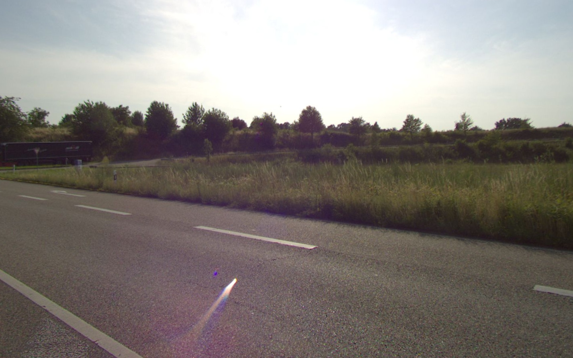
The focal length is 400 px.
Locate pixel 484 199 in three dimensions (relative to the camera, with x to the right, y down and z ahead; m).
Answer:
(4.01, 0.40, 8.69)

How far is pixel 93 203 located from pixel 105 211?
9.99 feet

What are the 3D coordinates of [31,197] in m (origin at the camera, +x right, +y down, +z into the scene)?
(-10.54, 0.77, 15.68)

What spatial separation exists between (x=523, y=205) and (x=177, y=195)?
36.2 feet

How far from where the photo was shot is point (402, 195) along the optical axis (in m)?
10.1

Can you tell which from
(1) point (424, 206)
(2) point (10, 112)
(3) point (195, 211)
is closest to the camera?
(1) point (424, 206)

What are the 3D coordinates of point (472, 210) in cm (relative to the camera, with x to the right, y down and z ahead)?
(376, 61, 867)

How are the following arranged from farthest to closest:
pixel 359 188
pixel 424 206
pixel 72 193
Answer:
pixel 72 193 → pixel 359 188 → pixel 424 206

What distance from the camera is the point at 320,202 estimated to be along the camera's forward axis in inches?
427

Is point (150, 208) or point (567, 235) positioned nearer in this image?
point (567, 235)

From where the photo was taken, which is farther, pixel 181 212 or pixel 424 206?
pixel 181 212

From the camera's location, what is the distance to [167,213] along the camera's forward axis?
11.0m

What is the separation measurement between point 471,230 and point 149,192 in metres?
12.2

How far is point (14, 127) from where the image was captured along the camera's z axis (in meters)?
66.9

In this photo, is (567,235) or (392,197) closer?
(567,235)

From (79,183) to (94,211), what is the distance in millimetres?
11834

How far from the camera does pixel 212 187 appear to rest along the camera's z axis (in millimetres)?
14291

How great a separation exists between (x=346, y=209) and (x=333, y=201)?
1.54 ft

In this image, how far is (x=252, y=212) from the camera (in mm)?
11641

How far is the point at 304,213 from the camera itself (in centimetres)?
1101

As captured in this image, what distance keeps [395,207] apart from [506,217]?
7.04 feet

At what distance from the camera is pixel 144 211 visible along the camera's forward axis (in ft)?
37.4

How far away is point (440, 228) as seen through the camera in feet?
28.6
